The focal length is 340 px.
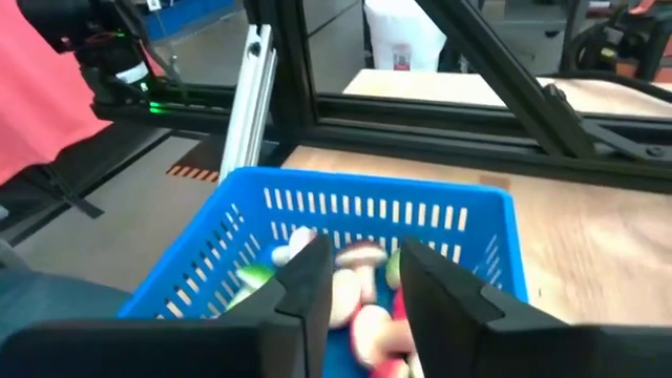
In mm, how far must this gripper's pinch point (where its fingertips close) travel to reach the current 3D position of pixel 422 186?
78

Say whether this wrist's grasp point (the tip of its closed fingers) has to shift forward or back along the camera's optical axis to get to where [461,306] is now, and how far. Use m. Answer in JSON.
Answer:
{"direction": "back", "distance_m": 0.044}

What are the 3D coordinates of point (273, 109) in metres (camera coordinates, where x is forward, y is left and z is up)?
(0.304, 0.057, 0.072)

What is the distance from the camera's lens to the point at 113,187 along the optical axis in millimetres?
1832

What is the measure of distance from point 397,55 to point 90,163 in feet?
5.921

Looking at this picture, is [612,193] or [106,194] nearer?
[612,193]

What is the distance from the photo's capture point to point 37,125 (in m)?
1.548

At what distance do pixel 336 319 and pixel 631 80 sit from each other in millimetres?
380

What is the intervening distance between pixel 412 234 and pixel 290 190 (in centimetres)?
7.5

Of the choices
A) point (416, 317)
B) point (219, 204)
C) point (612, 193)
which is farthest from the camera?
point (612, 193)

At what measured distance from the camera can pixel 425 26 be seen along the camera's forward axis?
1819 millimetres

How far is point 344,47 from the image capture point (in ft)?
9.279

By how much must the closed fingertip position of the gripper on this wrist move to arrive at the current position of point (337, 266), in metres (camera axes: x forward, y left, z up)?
(0.083, 0.010, -0.024)

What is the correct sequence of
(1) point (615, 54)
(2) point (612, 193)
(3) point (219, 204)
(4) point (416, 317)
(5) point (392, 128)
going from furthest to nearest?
1. (1) point (615, 54)
2. (5) point (392, 128)
3. (2) point (612, 193)
4. (3) point (219, 204)
5. (4) point (416, 317)

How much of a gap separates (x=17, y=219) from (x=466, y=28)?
2161 millimetres

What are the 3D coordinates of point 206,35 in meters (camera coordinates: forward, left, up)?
(3.396, 1.315, 1.564)

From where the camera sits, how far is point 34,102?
5.008 ft

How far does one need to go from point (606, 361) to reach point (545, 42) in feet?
9.663

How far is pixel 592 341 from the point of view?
0.122ft

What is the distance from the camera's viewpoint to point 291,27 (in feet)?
0.848

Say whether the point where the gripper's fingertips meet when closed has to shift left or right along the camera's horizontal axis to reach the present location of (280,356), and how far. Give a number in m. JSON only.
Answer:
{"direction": "left", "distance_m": 0.017}

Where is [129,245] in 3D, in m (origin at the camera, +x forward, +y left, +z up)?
(1.481, 0.910, -0.239)

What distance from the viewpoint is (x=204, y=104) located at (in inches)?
15.51

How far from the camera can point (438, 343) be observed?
0.076 metres

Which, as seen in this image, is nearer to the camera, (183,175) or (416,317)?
(416,317)

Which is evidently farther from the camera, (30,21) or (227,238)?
(30,21)

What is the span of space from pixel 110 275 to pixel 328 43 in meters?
2.433
